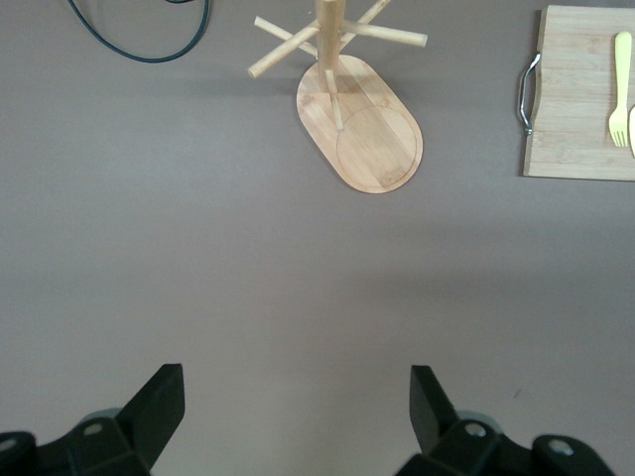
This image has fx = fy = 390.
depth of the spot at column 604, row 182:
59.3cm
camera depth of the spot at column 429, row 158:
58.7cm
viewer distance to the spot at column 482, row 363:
63.3cm
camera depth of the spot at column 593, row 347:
63.0cm
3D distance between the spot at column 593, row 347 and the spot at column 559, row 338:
6.1cm
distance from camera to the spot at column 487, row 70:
57.0cm
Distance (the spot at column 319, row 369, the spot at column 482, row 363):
26.9cm
